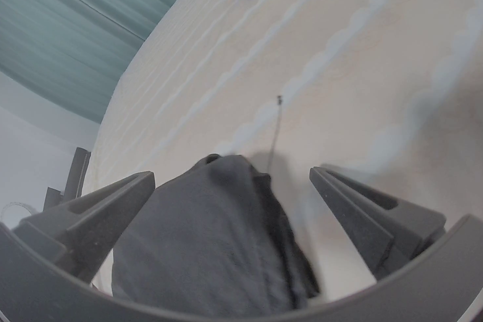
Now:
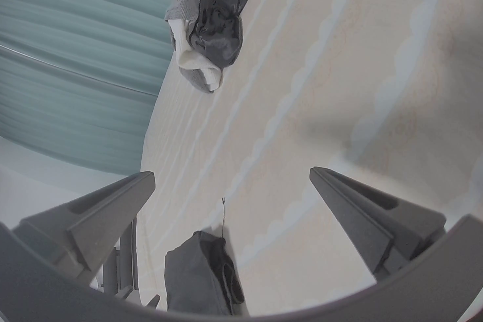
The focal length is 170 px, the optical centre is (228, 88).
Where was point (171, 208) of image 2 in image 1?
[146, 141]
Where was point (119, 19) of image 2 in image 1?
out of view
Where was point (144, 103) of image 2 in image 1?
[130, 46]
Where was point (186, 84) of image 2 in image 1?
[203, 7]
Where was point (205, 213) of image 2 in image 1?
[223, 131]
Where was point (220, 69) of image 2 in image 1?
out of view
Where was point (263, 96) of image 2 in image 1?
out of view
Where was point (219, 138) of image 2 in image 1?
[270, 28]
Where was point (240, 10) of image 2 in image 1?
out of view
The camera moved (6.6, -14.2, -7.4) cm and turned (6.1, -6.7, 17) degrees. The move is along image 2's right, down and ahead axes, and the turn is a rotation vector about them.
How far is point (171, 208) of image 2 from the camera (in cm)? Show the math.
Match in image 1: (146, 141)
Lens distortion: too large to triangulate
Depth ≈ 37.5 cm
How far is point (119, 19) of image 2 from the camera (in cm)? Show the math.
Match in image 1: out of view, so can't triangulate
Depth ≈ 129.2 cm
